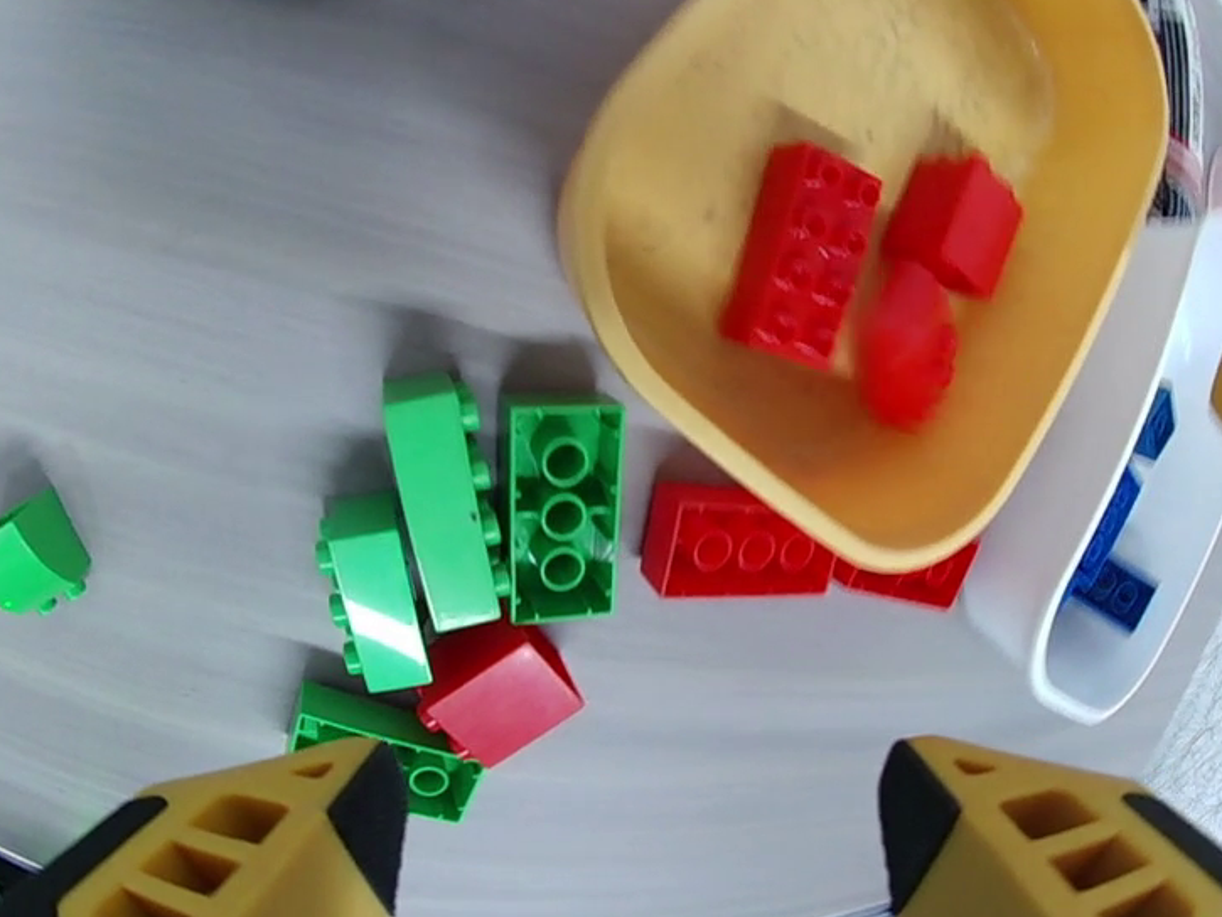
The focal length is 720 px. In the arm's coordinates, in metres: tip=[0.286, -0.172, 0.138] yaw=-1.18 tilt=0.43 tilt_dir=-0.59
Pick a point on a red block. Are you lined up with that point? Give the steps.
Red block: pixel (717, 543)
Where the gripper would land: (489, 544)
Gap right in the image ≈ 0.071 m
Gap up in the image ≈ -0.012 m
Image right, in the arm's axes = (cos(yaw), sin(yaw)) = (cos(-1.18), sin(-1.18)) = (0.381, -0.925)
Image up, in the arm's axes = (-sin(yaw), cos(yaw)) = (0.925, 0.381)
Move = gap right × image right + gap up × image up = 0.071 × (0.381, -0.925) + (-0.012) × (0.925, 0.381) = (0.016, -0.070) m
Target = tip + move = (0.286, -0.172) + (0.016, -0.070) = (0.302, -0.242) m
Length of the move = √(0.016² + (-0.070)²) = 0.072 m
Lined up (within 0.02 m)? 0.072 ≥ 0.02, so no
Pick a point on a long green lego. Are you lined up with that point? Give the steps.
Long green lego: pixel (432, 418)
Where the gripper would land: (489, 544)
Gap right in the image ≈ -0.013 m
Gap up in the image ≈ 0.034 m
Image right, in the arm's axes = (cos(yaw), sin(yaw)) = (cos(-1.18), sin(-1.18)) = (0.381, -0.925)
Image up, in the arm's axes = (-sin(yaw), cos(yaw)) = (0.925, 0.381)
Move = gap right × image right + gap up × image up = -0.013 × (0.381, -0.925) + 0.034 × (0.925, 0.381) = (0.026, 0.025) m
Target = tip + move = (0.286, -0.172) + (0.026, 0.025) = (0.312, -0.147) m
Length of the move = √(0.026² + 0.025²) = 0.036 m
Lined up (within 0.02 m)? 0.036 ≥ 0.02, so no
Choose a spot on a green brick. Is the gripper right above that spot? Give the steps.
Green brick: pixel (563, 444)
Where the gripper would land: (489, 544)
Gap right in the image ≈ 0.024 m
Gap up in the image ≈ 0.021 m
Image right, in the arm's axes = (cos(yaw), sin(yaw)) = (cos(-1.18), sin(-1.18)) = (0.381, -0.925)
Image up, in the arm's axes = (-sin(yaw), cos(yaw)) = (0.925, 0.381)
Move = gap right × image right + gap up × image up = 0.024 × (0.381, -0.925) + 0.021 × (0.925, 0.381) = (0.029, -0.014) m
Target = tip + move = (0.286, -0.172) + (0.029, -0.014) = (0.315, -0.186) m
Length of the move = √(0.029² + (-0.014)²) = 0.032 m
Lined up (within 0.02 m)? 0.032 ≥ 0.02, so no
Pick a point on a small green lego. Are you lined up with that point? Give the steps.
Small green lego: pixel (29, 562)
Where the gripper would land: (489, 544)
Gap right in the image ≈ -0.139 m
Gap up in the image ≈ 0.002 m
Image right, in the arm's axes = (cos(yaw), sin(yaw)) = (cos(-1.18), sin(-1.18)) = (0.381, -0.925)
Image up, in the arm's axes = (-sin(yaw), cos(yaw)) = (0.925, 0.381)
Move = gap right × image right + gap up × image up = -0.139 × (0.381, -0.925) + 0.002 × (0.925, 0.381) = (-0.051, 0.129) m
Target = tip + move = (0.286, -0.172) + (-0.051, 0.129) = (0.235, -0.043) m
Length of the move = √((-0.051)² + 0.129²) = 0.139 m
Lined up (within 0.02 m)? 0.139 ≥ 0.02, so no
